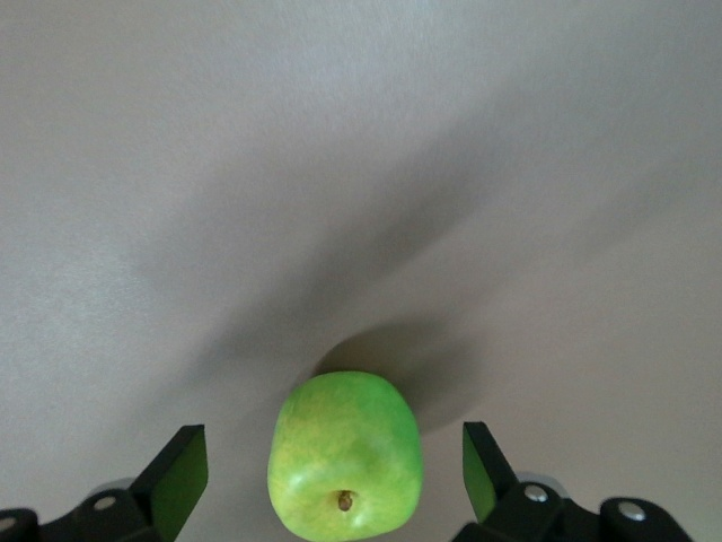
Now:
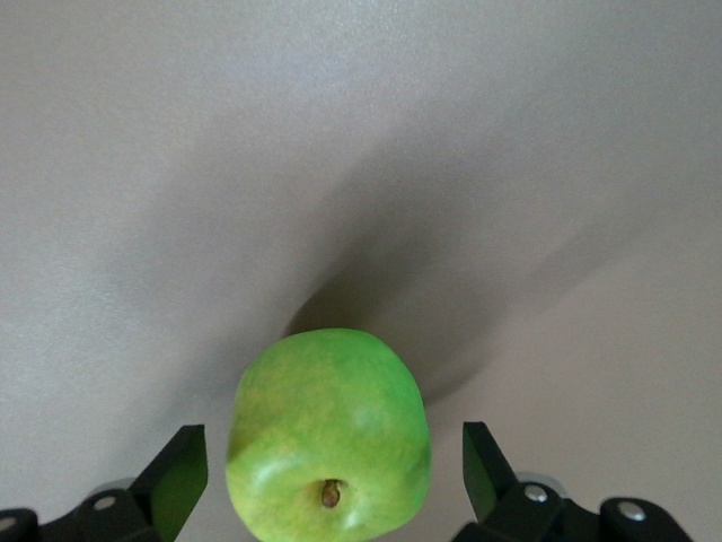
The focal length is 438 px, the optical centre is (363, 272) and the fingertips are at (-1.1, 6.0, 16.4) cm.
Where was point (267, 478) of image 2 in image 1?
[302, 485]
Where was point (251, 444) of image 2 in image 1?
[292, 459]
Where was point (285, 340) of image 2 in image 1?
[319, 378]
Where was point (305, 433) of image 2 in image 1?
[334, 456]
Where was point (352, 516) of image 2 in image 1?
[359, 518]
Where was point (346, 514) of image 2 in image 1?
[355, 516]
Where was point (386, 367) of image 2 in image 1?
[395, 410]
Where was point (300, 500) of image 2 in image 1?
[323, 503]
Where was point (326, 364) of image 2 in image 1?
[351, 405]
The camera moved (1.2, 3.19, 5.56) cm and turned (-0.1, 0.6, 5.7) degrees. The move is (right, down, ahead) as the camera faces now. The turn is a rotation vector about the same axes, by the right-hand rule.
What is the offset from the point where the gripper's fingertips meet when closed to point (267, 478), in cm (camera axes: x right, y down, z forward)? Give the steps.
In image 1: (302, 485)
Lens distortion: small
Corrected for the turn = (302, 485) rotated by (0.1, -0.6, -5.7) degrees = (319, 490)
Parallax in x = 319 − 267 = 52 px
Pixels from centre = 319 − 363 = -44 px
Depth = (focal length × move right − pixels from centre × move ahead) ÷ parallax = (438 × 1.2 − (-44) × 5.56) ÷ 52 = (525.6 − (-244.64)) ÷ 52 = 770.24 ÷ 52 = 14.8 cm
Right of the camera = (x − centre x) × depth ÷ focal length = (267 − 363) × 14.8 ÷ 438 = -3.2 cm
Down from the camera = (y − centre y) × depth ÷ focal length = (478 − 272) × 14.8 ÷ 438 = 7.0 cm
Offset = (right, down, depth) − fingertips = (-3.2, 7.0, 14.8) − (-1.1, 6.0, 16.4) = (-2.1, 1.0, -1.6) cm
Between the fingers? maybe
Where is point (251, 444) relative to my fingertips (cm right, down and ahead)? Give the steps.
In image 1: (292, 459)
Lens distortion: small
Corrected for the turn = (292, 459) rotated by (0.1, -0.6, -5.7) degrees = (306, 465)
Parallax in x = 306 − 251 = 55 px
Pixels from centre = 306 − 363 = -57 px
Depth = (focal length × move right − pixels from centre × move ahead) ÷ parallax = (438 × 1.2 − (-57) × 5.56) ÷ 55 = (525.6 − (-316.92)) ÷ 55 = 842.52 ÷ 55 = 15.3 cm
Right of the camera = (x − centre x) × depth ÷ focal length = (251 − 363) × 15.3 ÷ 438 = -3.9 cm
Down from the camera = (y − centre y) × depth ÷ focal length = (444 − 272) × 15.3 ÷ 438 = 6.0 cm
Offset = (right, down, depth) − fingertips = (-3.9, 6.0, 15.3) − (-1.1, 6.0, 16.4) = (-2.8, 0.0, -1.1) cm
Between the fingers? maybe
